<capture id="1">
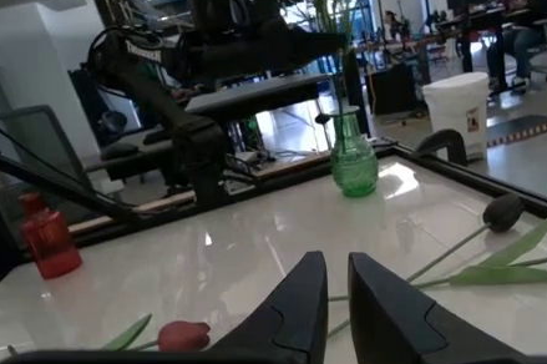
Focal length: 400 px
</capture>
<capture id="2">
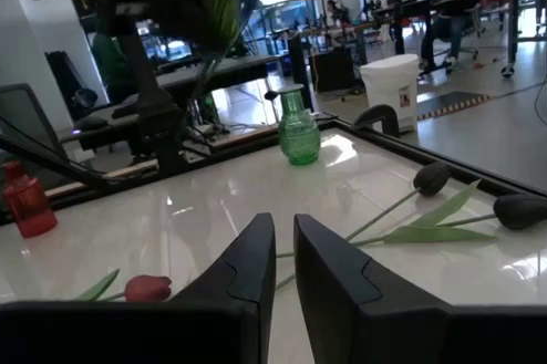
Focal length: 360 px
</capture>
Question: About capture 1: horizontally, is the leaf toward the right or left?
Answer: Right

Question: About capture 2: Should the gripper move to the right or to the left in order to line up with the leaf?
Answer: Right

